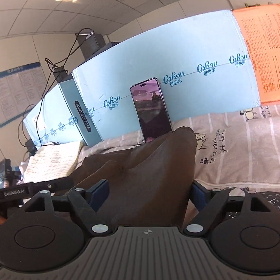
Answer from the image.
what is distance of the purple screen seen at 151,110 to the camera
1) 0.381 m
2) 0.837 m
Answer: 1
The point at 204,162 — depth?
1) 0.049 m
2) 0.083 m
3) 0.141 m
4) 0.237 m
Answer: 4
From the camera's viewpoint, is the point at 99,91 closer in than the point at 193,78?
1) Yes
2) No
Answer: 2
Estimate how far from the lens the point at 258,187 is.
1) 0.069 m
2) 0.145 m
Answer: 2
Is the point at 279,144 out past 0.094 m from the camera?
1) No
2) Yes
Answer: 2
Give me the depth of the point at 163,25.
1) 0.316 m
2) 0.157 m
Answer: 1
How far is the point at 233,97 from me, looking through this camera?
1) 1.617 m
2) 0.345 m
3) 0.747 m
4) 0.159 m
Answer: 2
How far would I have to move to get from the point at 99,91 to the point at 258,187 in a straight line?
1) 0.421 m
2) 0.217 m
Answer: 1
